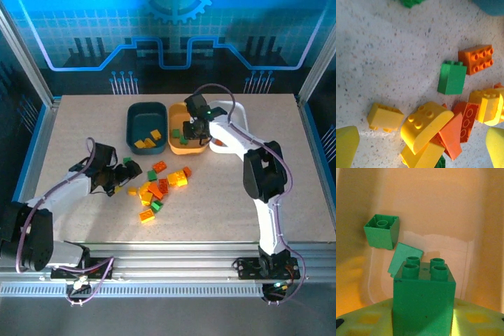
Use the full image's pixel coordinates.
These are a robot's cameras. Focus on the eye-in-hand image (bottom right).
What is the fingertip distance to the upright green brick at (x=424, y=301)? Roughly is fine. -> around 1 inch
